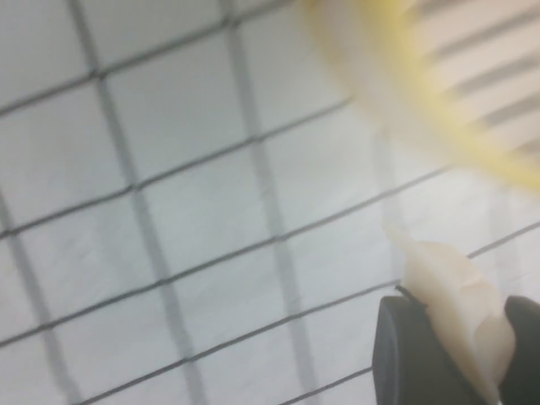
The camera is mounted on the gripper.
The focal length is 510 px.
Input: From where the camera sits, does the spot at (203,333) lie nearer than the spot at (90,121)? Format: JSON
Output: {"answer": false}
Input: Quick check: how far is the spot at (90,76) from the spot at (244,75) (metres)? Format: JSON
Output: {"answer_m": 0.055}
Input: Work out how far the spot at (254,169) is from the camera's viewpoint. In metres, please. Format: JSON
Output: {"answer_m": 0.199}
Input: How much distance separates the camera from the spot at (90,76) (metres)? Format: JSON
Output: {"answer_m": 0.179}
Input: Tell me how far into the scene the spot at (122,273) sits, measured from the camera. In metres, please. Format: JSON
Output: {"answer_m": 0.202}
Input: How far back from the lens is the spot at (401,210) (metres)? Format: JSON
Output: {"answer_m": 0.215}
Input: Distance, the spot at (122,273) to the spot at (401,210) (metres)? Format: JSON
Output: {"answer_m": 0.117}
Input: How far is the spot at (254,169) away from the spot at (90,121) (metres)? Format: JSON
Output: {"answer_m": 0.063}
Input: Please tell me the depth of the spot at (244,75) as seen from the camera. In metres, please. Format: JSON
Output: {"answer_m": 0.188}
